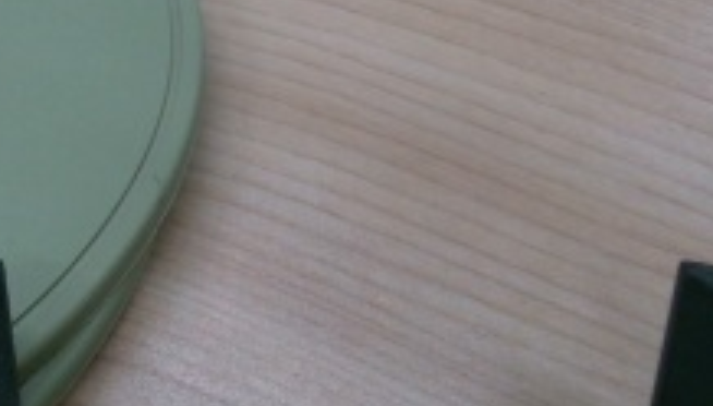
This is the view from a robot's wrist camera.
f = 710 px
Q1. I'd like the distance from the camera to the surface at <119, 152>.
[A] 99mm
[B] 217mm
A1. A

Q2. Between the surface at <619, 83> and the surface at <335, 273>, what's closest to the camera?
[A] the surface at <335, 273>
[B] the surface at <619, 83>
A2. A

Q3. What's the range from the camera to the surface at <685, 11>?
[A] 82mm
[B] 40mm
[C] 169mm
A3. C

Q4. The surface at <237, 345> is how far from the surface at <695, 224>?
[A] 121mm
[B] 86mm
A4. B

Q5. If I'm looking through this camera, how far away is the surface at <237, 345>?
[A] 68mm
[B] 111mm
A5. B

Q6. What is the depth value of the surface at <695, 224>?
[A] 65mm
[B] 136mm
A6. B

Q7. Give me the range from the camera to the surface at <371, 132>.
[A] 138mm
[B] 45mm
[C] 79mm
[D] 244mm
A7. A

